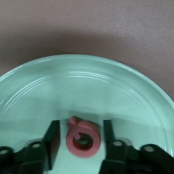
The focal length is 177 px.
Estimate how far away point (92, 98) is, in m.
0.160
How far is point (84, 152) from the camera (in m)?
0.147
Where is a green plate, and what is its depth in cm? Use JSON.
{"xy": [83, 78], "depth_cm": 15.6}
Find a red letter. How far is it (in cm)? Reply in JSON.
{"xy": [71, 141], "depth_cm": 14.6}
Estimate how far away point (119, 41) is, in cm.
15.6
